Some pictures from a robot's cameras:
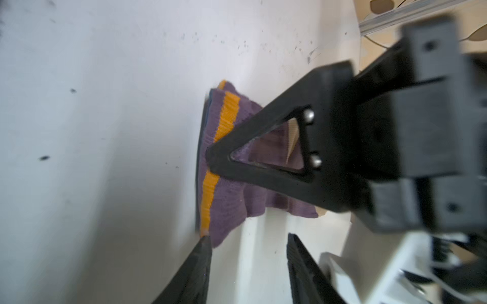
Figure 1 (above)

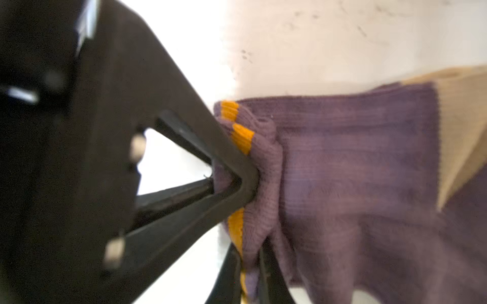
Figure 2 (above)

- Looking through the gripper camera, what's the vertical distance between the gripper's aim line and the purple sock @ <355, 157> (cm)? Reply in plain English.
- In the end effector frame, the vertical misalignment between the approach axis and the purple sock @ <355, 157> is 4.4 centimeters up.
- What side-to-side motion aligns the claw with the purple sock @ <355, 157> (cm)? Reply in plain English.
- In the left-right direction, the purple sock @ <355, 157> is displaced from the claw by 5.5 centimeters right.
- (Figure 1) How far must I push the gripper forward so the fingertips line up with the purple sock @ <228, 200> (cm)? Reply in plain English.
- Projected onto the approach axis, the distance from the fingertips to the purple sock @ <228, 200> comes to 2.9 centimeters.
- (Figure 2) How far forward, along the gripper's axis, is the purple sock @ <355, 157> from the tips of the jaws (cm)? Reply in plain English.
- The forward distance from the fingertips along the tool axis to the purple sock @ <355, 157> is 1.3 centimeters.
